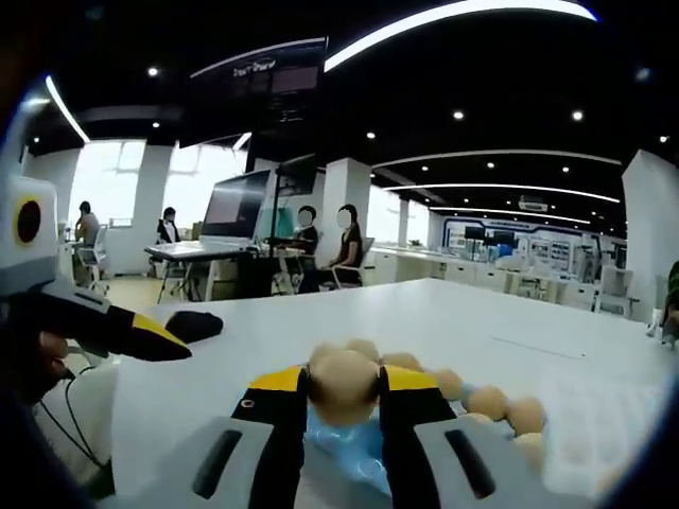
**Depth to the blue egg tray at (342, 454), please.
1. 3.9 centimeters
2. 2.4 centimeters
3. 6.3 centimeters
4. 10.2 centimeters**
4.

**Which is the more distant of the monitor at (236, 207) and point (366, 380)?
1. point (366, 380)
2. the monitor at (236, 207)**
2.

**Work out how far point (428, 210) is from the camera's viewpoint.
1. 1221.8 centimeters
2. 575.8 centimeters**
2.

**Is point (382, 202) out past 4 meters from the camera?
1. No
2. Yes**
2.

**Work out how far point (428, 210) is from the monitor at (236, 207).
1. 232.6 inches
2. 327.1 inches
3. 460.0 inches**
1.

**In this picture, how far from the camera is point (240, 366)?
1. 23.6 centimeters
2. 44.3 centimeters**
1.

